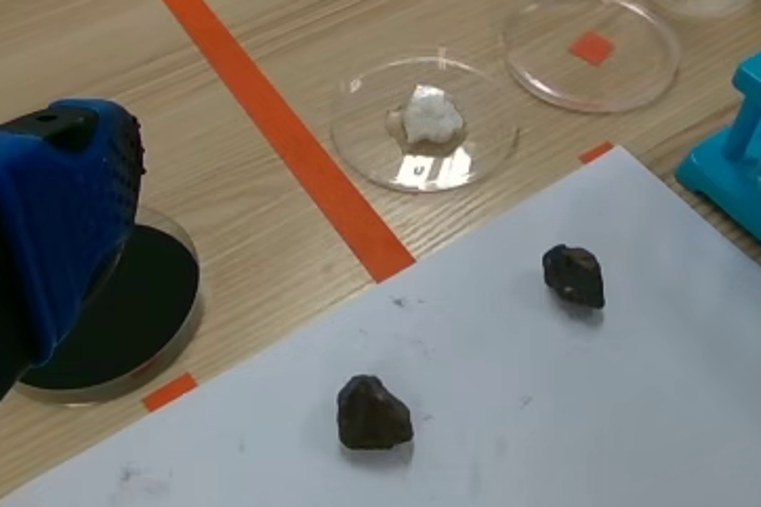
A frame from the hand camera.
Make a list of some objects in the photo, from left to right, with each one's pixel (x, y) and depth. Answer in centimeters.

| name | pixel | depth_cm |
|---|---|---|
| clear glass dish | [364, 129] | 40.6 |
| dark rock | [368, 417] | 28.7 |
| white rock | [429, 116] | 39.2 |
| dark rock | [574, 274] | 32.5 |

